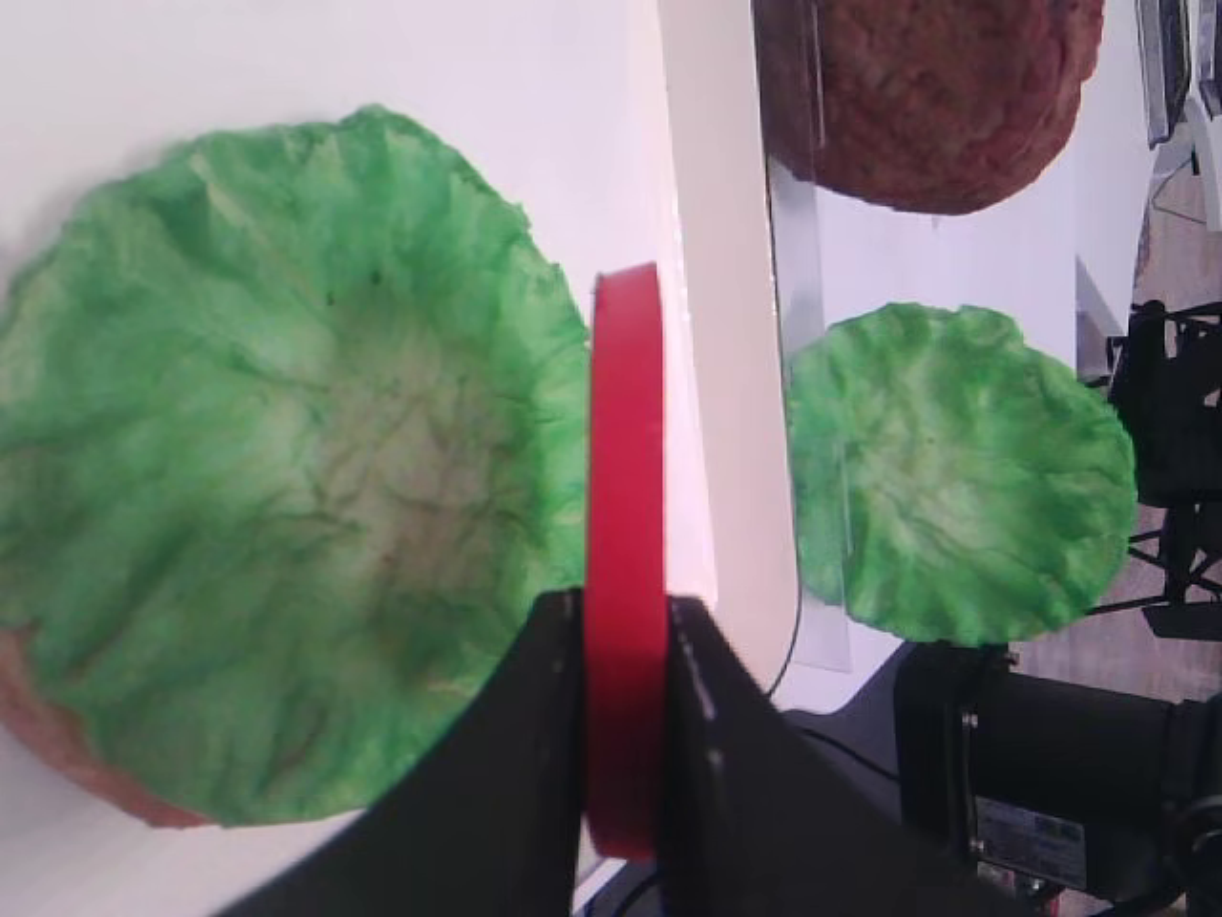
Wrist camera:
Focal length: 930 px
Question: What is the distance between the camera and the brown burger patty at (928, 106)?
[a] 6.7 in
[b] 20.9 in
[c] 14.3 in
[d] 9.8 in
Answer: [d]

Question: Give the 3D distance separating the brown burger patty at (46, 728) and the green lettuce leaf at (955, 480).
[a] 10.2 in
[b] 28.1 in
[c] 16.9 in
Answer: [a]

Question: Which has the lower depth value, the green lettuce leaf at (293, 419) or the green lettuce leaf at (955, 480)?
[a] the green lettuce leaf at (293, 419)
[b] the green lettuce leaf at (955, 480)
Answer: [a]

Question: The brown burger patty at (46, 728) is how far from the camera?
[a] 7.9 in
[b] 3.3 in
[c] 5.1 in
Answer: [c]

